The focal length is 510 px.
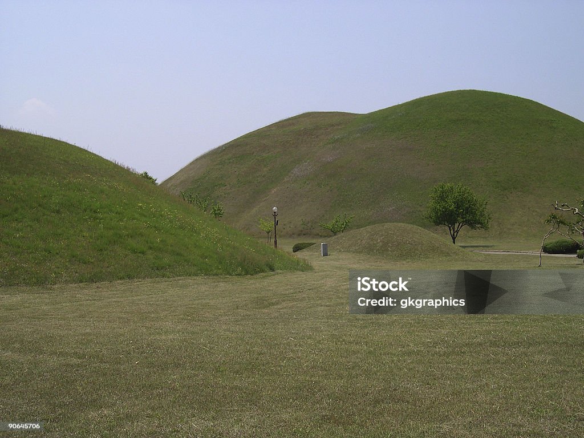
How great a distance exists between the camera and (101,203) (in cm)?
2734

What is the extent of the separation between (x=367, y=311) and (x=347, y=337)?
299cm

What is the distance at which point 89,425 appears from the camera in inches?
215

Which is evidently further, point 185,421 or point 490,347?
point 490,347

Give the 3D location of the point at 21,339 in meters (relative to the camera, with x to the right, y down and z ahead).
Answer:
(-4.74, 2.12, 9.01)

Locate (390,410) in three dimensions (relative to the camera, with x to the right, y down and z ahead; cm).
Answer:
(110, 214, 573)

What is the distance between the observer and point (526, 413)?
5551 mm

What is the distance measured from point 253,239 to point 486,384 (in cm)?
2718

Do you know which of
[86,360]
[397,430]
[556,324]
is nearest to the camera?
[397,430]

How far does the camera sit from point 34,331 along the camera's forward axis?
974 centimetres

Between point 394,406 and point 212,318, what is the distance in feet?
21.8

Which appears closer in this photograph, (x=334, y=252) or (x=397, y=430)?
(x=397, y=430)

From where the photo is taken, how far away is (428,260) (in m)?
38.0

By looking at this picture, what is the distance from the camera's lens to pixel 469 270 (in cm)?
2506

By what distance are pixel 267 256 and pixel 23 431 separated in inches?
930

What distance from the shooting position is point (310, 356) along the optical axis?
7.88 meters

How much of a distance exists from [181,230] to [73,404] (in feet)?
72.9

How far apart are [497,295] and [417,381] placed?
279 inches

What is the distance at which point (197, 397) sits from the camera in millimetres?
6234

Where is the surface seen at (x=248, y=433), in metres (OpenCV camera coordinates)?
(-0.45, 2.19, 5.24)

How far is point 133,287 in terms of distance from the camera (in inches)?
757

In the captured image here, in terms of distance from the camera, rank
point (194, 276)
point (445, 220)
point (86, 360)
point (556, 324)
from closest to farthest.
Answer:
point (86, 360)
point (556, 324)
point (194, 276)
point (445, 220)

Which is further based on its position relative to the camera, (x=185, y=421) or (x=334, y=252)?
(x=334, y=252)
